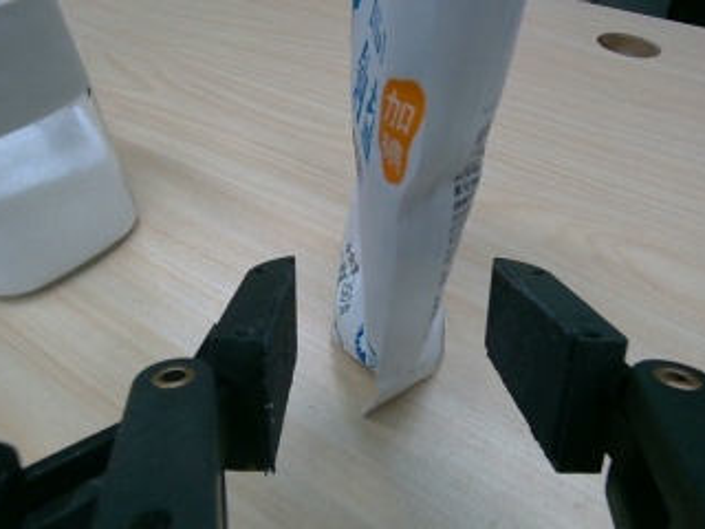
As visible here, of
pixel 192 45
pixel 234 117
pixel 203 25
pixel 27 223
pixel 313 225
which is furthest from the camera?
pixel 203 25

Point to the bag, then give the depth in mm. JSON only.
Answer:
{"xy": [415, 166], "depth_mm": 80}

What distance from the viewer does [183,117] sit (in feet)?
0.94

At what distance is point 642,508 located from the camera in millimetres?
64

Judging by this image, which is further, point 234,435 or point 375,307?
point 375,307

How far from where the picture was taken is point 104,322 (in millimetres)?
184

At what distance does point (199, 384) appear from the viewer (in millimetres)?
65

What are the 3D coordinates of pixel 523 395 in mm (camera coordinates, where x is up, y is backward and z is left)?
(-24, -87, -31)

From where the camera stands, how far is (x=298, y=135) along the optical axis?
27.8 cm

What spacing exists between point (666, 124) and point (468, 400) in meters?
0.25

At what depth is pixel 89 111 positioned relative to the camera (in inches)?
7.00

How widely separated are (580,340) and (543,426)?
0.02 metres

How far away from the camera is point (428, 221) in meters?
0.09

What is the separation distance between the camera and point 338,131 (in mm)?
283

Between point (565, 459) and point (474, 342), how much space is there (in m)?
0.11

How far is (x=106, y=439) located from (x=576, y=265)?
0.20 meters

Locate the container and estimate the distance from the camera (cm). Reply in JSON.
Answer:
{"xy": [7, 188], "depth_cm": 16.4}

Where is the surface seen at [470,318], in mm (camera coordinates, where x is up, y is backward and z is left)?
(-22, -194, -48)

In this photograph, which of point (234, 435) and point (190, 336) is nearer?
point (234, 435)
